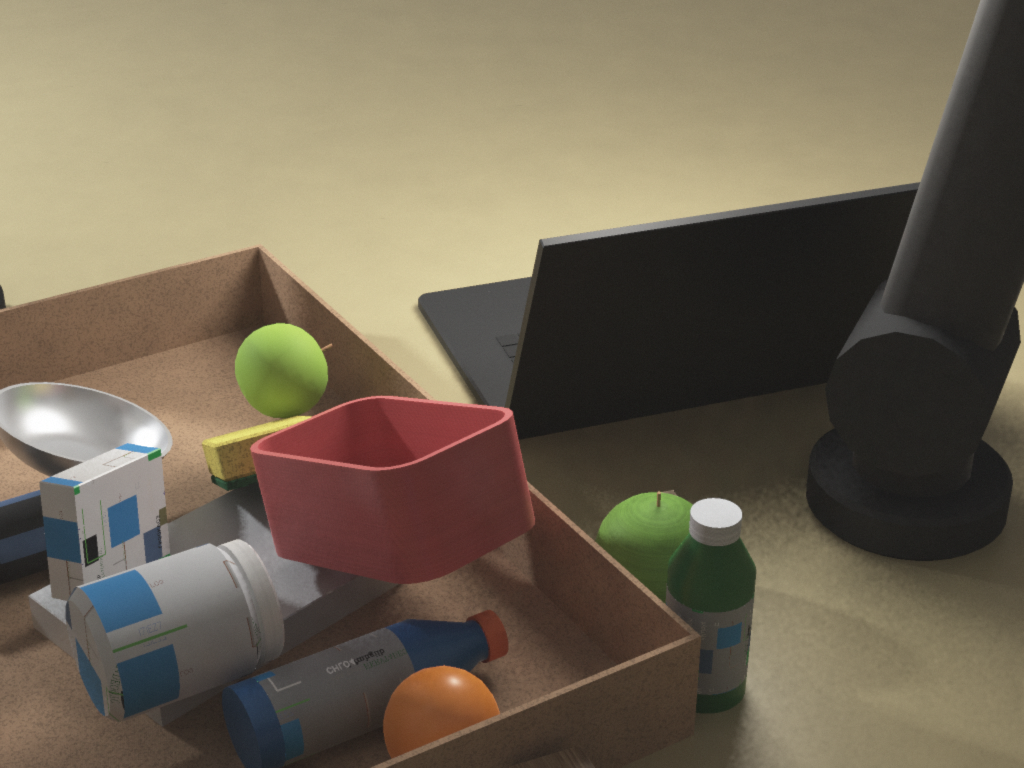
Query: depth of the bottle at pixel (715,600)
Reply in plain English.
Result: Roughly 101.3 cm.
Query: Based on this photo, what's the distance between the bottle at pixel (715,600) and the bowl at pixel (72,425)? Reply in plain English.
Result: I'd say 49.0 cm.
Query: Give me the range from the camera to the bowl at pixel (72,425). Reply in plain English.
Result: That's 123.1 cm.
Query: From this vantage point, how far off is the box at pixel (104,517)? Reply in plain English.
Result: I'd estimate 107.2 cm.
Query: what is distance of point (200,482) to the camera
Reply in plain English.
Result: Roughly 126.6 cm.
Query: How far back is point (734,76) relative to point (100,493), as seen by the camera? Reply in plain English.
Result: About 91.9 cm further away.
Query: Distance of point (272,519) from camera < 80 cm?
Result: No
Query: Depth estimate for point (772,247), please. Reply in plain English.
Result: 122.7 cm.
